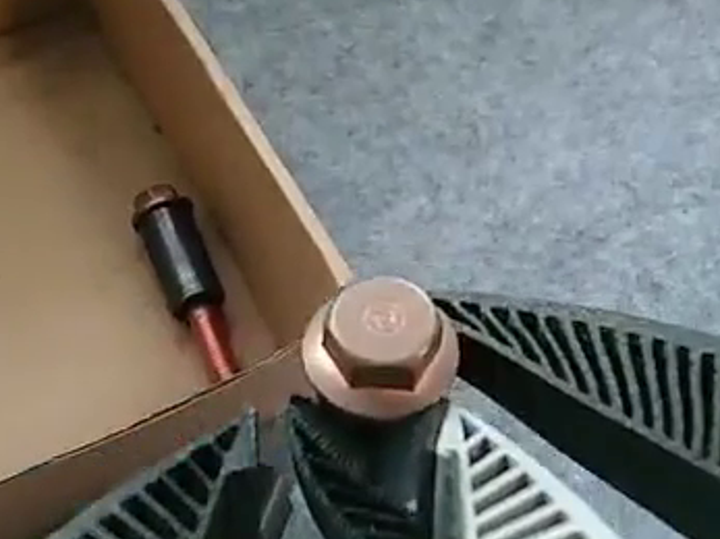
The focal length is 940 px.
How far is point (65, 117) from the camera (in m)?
0.305
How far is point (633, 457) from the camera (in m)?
0.120
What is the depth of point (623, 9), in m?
0.365
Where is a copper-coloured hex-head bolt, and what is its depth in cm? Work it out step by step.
Pixel: (378, 347)
Endpoints: (331, 299), (428, 405)
Span in pixels = sqrt((428 - 331)^2 + (405 - 299)^2) = 144 px
Physical span ≈ 1.7 cm
Depth = focal length * physical span / span in pixels = 940 * 1.7 / 144 = 11.1 cm
